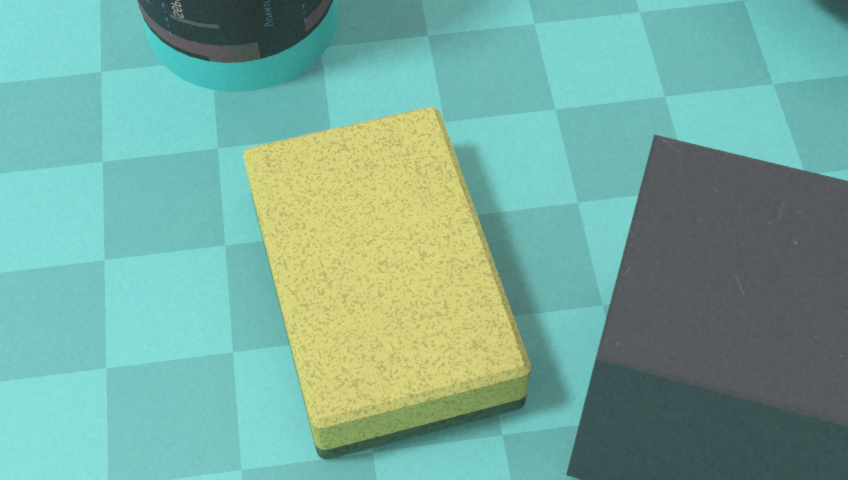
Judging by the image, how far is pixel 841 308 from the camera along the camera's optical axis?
0.979 ft

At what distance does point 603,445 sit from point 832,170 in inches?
5.29

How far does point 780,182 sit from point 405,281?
10.4cm

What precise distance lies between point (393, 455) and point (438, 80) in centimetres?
13.1

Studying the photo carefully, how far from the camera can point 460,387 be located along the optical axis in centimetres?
34.3

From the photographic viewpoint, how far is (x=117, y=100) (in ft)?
1.383

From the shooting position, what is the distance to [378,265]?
1.183 feet

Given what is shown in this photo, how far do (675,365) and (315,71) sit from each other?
0.185m

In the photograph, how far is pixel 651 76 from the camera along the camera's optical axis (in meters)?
0.426

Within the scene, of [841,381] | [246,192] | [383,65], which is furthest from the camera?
[383,65]

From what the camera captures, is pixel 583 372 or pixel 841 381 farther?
pixel 583 372

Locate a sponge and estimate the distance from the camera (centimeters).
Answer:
[385, 282], 35.8 centimeters

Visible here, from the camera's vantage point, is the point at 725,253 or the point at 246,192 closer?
the point at 725,253

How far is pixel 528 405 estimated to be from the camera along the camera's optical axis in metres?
0.366

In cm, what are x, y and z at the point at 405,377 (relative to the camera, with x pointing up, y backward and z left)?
(-3.6, -34.3, 0.5)

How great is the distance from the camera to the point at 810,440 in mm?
295

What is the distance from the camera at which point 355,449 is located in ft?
1.167

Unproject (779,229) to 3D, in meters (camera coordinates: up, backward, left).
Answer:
(0.002, -0.309, -0.085)
